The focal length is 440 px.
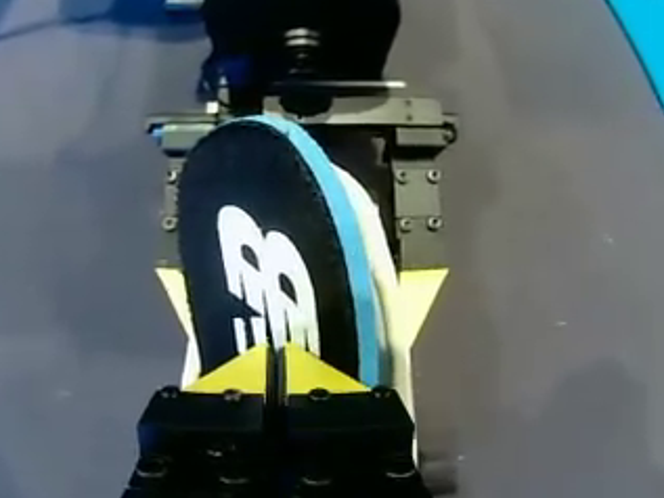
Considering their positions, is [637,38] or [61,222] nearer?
[61,222]

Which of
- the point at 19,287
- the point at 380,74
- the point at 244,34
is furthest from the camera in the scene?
the point at 19,287

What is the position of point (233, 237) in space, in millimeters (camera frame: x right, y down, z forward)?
(-26, -3, 113)

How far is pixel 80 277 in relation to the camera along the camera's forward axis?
22.2 cm

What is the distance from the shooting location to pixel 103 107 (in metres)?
0.254

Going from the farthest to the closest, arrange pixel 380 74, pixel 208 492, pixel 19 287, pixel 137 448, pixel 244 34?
1. pixel 19 287
2. pixel 137 448
3. pixel 380 74
4. pixel 244 34
5. pixel 208 492

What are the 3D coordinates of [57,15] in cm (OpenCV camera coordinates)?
(-23.1, -19.4, 28.2)

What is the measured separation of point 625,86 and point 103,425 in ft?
1.338

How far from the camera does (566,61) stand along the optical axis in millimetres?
268

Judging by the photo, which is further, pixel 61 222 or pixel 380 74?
pixel 61 222

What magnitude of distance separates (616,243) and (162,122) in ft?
0.859

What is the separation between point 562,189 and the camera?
240 millimetres

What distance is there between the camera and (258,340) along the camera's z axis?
0.120 meters

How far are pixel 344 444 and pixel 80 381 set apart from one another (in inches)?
7.47

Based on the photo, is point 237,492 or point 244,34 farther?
point 244,34

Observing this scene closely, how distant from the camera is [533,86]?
261 mm

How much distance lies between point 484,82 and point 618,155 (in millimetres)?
107

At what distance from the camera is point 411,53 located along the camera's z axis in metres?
0.267

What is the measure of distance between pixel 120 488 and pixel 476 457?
0.600 feet

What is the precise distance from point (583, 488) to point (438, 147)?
20.6cm

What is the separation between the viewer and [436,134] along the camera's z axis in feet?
0.575

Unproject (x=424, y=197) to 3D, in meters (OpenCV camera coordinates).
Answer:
(0.039, -0.021, 0.181)

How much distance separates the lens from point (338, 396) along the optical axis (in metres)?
0.093
